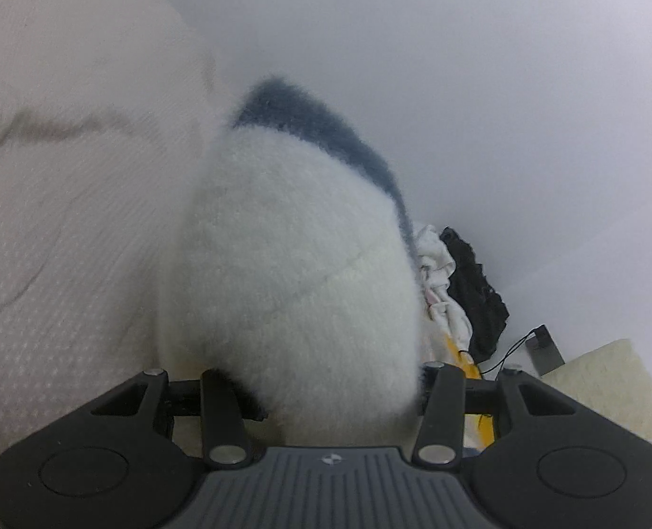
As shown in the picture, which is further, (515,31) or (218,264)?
(515,31)

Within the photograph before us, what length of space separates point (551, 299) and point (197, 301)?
1.259m

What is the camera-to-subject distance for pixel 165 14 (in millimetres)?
308

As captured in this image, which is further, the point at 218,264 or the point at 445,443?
the point at 218,264

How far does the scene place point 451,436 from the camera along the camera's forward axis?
0.064 meters

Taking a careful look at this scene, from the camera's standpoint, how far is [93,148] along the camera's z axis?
15.6cm

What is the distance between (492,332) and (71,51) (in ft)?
3.430

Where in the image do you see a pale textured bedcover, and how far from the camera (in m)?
(50, 235), 0.117 m

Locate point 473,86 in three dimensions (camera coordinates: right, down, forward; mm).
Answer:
(392, -477, 796)

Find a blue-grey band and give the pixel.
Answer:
(316, 121)

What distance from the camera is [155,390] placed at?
82mm

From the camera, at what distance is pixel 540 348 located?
0.954m

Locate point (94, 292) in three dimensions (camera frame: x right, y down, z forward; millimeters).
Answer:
(-101, 12, 130)

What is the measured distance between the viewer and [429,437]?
65 millimetres

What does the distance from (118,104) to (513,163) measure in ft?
3.262

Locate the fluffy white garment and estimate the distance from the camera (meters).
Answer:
[297,263], 0.089 meters

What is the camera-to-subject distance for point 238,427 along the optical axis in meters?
0.069

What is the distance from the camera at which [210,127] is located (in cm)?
29.3

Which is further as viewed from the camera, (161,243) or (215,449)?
(161,243)

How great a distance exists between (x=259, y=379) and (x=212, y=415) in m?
0.019
